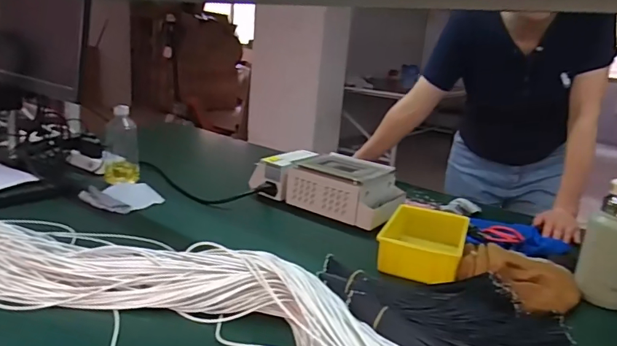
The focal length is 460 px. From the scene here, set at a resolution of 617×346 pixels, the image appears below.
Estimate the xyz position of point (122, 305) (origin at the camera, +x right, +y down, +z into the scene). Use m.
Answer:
(-0.240, 0.172, 0.594)

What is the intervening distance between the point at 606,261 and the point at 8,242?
895mm

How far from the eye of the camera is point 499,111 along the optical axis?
119.4 centimetres

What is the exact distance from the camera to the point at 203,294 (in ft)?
1.980

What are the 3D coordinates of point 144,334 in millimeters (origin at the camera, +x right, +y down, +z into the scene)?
(-198, 195, 555)

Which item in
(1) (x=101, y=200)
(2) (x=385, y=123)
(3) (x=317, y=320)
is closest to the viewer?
(3) (x=317, y=320)

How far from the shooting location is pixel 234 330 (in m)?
0.572

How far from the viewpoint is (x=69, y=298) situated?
58.1cm

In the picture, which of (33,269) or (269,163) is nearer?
(33,269)

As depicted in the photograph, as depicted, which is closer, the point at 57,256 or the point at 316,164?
the point at 57,256

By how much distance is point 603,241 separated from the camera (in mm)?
711

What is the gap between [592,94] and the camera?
1015mm

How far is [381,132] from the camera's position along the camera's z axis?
47.75 inches

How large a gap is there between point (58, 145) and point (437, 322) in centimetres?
99.7

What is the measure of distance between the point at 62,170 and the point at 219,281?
2.086 feet

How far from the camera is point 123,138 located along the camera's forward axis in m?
1.074

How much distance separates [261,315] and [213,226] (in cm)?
44.9

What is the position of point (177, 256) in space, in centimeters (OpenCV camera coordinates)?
(-18.4, 11.8, 64.6)

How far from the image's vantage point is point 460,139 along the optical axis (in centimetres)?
133.5

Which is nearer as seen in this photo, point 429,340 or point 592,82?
point 429,340

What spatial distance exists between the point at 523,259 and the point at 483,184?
595 mm

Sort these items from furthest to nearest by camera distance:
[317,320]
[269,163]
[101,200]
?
1. [269,163]
2. [101,200]
3. [317,320]

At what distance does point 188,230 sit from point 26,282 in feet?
1.299
